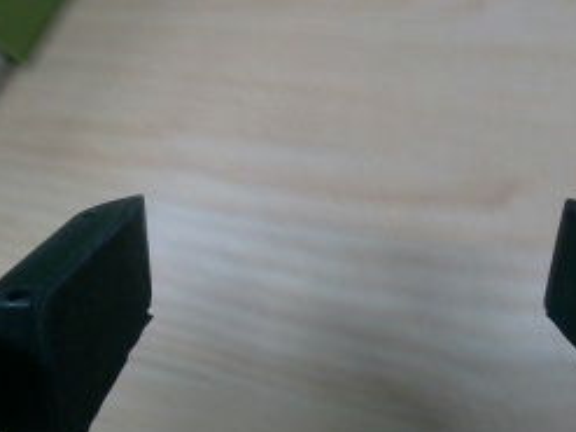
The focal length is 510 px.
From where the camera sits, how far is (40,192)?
186 millimetres

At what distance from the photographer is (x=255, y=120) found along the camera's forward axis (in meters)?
0.20

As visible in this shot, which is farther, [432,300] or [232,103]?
[232,103]

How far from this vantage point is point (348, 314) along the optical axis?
0.500 feet

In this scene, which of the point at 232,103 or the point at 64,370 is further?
the point at 232,103

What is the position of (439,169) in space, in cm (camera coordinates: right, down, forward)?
(5.3, -1.6, 17.6)

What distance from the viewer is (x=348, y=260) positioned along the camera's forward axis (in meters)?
0.16

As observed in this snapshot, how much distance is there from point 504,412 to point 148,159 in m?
0.14

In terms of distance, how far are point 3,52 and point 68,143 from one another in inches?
1.99

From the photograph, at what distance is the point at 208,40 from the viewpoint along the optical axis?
223mm

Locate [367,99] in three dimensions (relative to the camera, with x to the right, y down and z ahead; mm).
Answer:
(31, -46, 197)

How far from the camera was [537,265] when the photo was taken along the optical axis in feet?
0.51

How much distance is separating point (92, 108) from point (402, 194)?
0.423 feet

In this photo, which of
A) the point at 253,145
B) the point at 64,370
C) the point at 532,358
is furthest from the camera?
the point at 253,145

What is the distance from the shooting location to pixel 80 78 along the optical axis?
0.22 meters

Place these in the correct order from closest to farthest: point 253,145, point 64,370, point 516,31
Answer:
point 64,370, point 253,145, point 516,31

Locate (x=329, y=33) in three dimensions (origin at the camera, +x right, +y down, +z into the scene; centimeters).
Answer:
(1.8, -7.9, 21.8)

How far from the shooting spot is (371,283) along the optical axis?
157 millimetres

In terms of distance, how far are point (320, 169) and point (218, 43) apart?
0.08 metres

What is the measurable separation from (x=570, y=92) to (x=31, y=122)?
8.37 inches

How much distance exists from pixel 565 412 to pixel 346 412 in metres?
0.06

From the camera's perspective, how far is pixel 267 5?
0.23 metres

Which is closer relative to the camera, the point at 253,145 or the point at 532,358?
the point at 532,358
